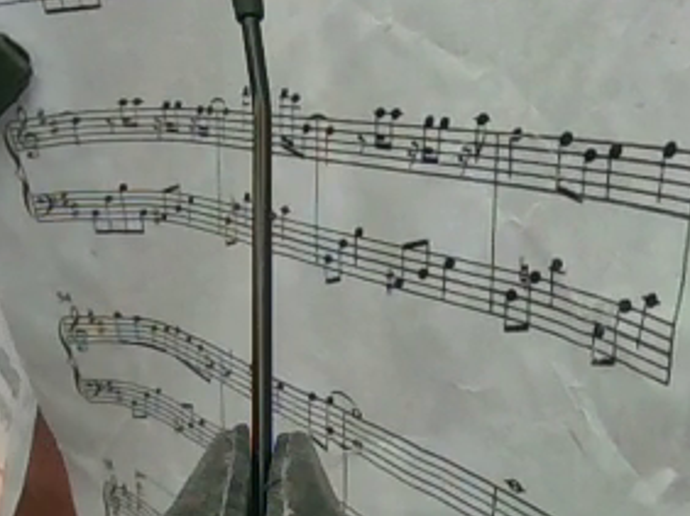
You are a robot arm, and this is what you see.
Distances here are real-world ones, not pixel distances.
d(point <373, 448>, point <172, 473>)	83 mm.
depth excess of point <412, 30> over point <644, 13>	31 mm.
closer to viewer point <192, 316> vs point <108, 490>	Point <192, 316>.
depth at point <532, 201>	145 mm.
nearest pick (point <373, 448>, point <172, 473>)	Point <373, 448>.
